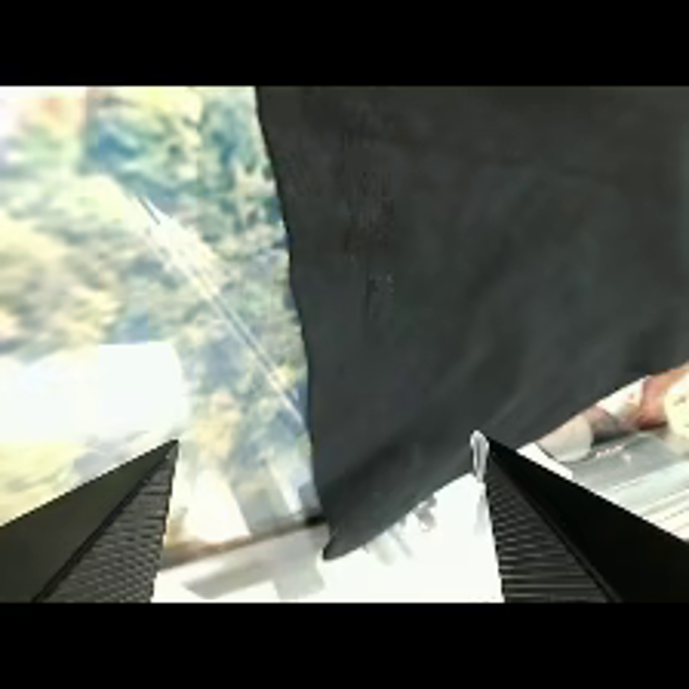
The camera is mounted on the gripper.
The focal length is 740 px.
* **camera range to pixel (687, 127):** 284 mm.
